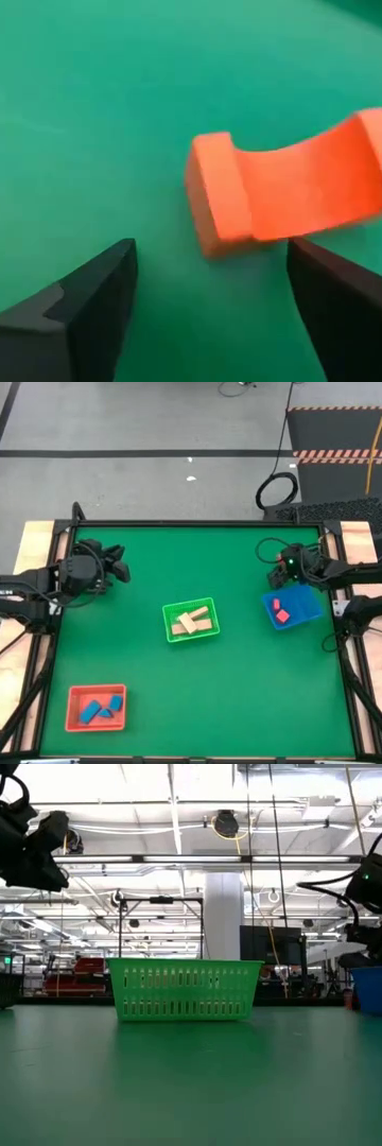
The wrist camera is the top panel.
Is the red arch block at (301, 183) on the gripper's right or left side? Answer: Right!
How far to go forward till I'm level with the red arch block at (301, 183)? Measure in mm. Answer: About 7 mm, forward only.
